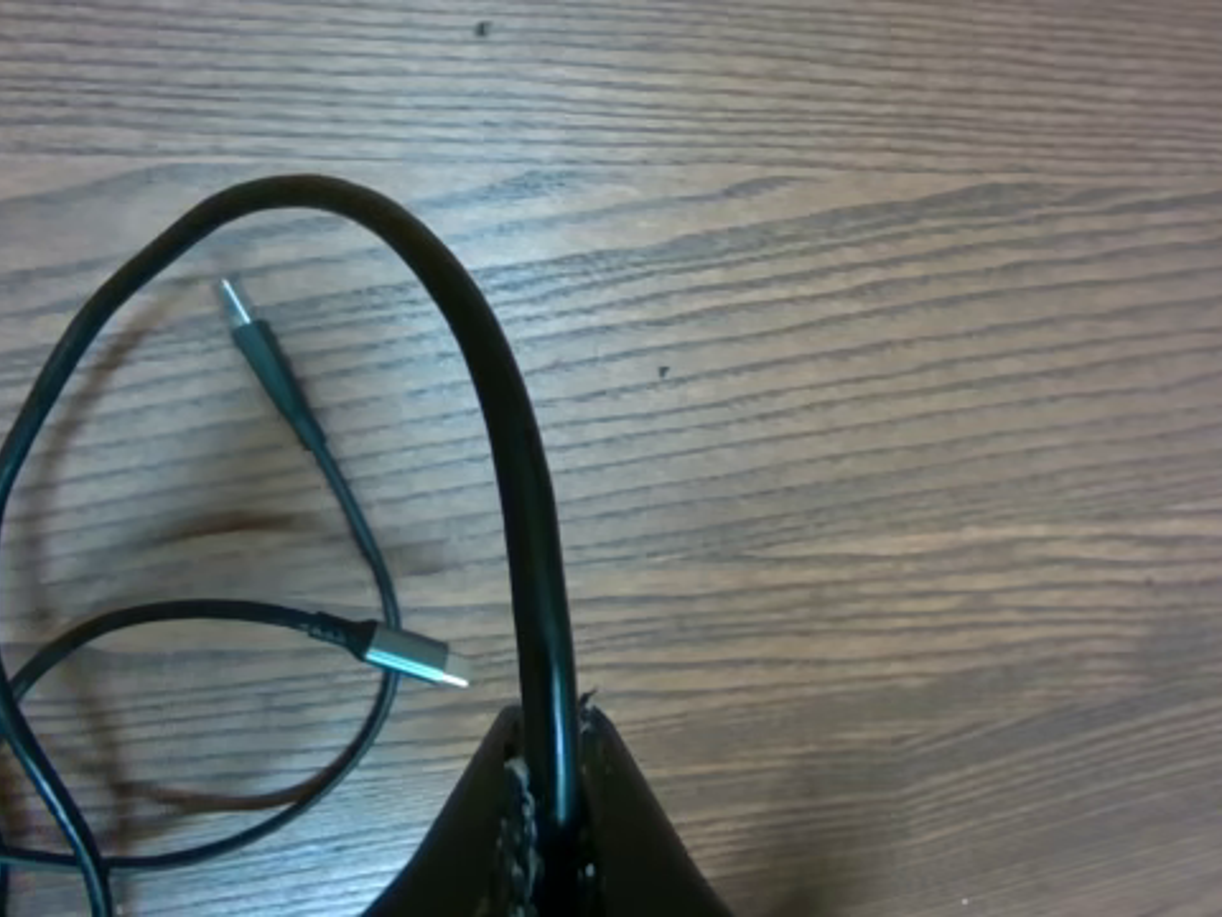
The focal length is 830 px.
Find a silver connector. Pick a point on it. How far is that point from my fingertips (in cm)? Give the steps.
Where the fingertips would meet: pixel (560, 752), depth ≈ 9.5 cm
Silver connector: pixel (408, 653), depth ≈ 24.3 cm
Forward = object depth - fingertip depth = 24.3 - 9.5 = 14.8 cm
Right of the fingertips ≈ -4.6 cm
Down from the fingertips ≈ 2.3 cm
Straight-line distance = √(forward² + right² + down²) = √(14.8² + (-4.6)² + 2.3²) = 15.7 cm
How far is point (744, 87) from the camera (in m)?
0.26
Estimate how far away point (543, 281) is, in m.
0.25
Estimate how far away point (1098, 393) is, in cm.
30.3
